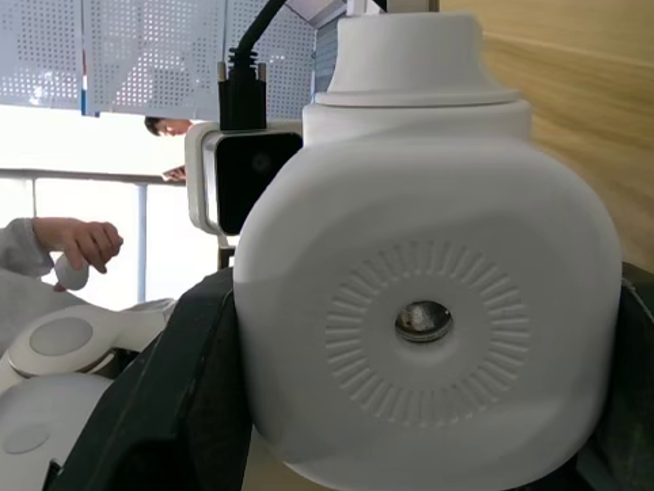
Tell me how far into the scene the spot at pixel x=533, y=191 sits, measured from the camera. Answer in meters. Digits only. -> 0.069
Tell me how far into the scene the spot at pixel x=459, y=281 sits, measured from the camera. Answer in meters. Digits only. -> 0.073
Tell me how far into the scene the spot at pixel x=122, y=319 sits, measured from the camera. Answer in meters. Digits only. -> 0.414
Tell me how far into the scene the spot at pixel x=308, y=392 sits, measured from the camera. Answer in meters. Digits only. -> 0.080
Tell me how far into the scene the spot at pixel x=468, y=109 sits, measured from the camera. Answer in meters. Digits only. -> 0.073
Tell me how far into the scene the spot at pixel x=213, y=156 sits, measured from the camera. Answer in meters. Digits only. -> 0.206
